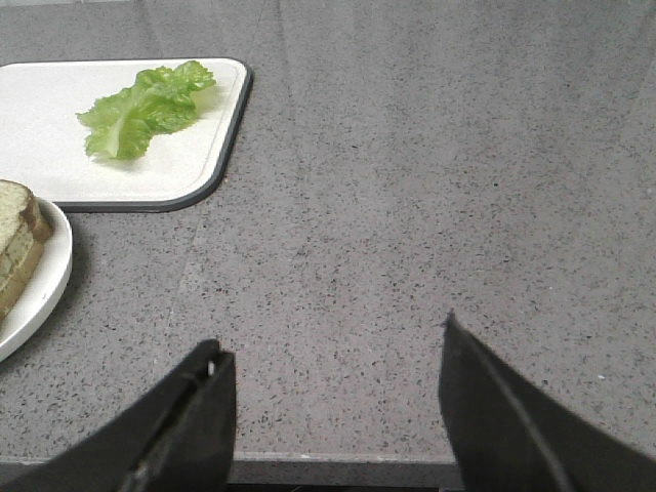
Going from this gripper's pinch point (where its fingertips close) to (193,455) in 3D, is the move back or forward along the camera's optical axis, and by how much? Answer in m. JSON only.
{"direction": "back", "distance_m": 0.029}

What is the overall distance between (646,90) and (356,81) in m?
0.280

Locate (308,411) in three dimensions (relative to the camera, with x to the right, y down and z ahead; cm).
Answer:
(-0.9, 10.0, 28.5)

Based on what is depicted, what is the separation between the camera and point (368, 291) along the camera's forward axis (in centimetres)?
34.1

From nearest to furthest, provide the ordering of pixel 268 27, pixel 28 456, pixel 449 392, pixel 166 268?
1. pixel 449 392
2. pixel 28 456
3. pixel 166 268
4. pixel 268 27

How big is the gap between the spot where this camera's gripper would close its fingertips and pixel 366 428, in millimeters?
178

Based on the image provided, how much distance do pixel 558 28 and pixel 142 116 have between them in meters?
0.472

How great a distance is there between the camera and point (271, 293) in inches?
13.58

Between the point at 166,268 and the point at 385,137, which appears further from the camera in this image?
the point at 385,137

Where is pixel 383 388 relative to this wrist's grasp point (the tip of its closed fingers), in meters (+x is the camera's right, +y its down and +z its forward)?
(0.031, 0.058, 0.176)

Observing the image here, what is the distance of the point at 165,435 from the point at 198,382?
16 mm

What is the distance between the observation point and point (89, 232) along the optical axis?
1.304ft

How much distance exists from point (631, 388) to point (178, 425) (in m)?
0.286

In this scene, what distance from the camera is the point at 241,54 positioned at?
1.940 ft

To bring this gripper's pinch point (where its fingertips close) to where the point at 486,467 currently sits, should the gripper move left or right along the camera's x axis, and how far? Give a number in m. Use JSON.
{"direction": "right", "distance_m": 0.025}

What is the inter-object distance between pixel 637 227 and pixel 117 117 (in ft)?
1.437

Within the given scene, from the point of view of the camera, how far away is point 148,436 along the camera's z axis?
0.075 meters

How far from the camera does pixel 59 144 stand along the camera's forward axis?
0.475m

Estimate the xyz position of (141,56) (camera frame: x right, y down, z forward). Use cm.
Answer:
(-21.6, -21.0, 60.2)

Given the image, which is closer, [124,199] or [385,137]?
[124,199]

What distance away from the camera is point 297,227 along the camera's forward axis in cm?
38.7

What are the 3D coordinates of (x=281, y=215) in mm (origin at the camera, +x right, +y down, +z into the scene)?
(-34, -14, 397)

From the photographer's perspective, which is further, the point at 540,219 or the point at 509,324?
the point at 540,219

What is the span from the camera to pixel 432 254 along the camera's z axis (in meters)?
0.360

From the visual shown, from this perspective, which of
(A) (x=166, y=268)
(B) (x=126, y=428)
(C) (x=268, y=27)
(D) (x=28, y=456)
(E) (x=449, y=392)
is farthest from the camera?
(C) (x=268, y=27)

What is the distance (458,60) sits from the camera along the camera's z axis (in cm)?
54.9

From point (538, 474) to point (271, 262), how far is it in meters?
0.306
